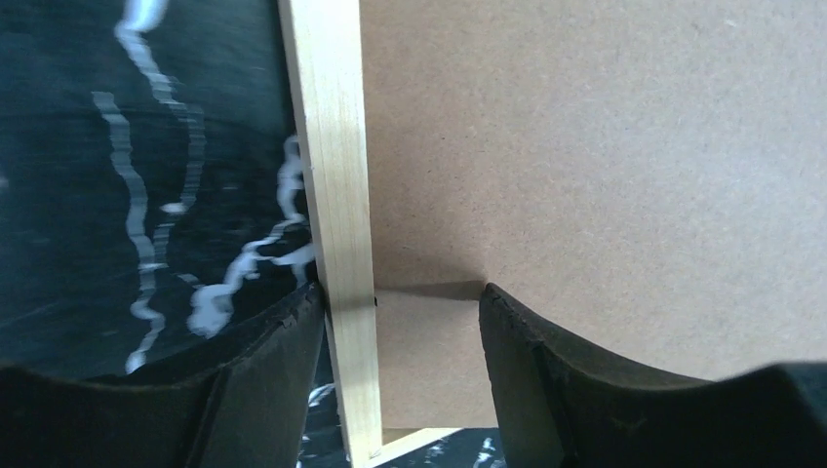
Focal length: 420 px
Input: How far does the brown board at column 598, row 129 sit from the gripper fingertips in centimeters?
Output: Approximately 9.1 centimetres.
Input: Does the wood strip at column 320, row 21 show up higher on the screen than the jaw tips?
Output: Yes.
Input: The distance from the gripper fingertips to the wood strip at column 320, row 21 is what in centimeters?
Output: Approximately 8.7 centimetres.
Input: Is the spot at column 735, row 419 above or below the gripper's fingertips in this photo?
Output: Below.
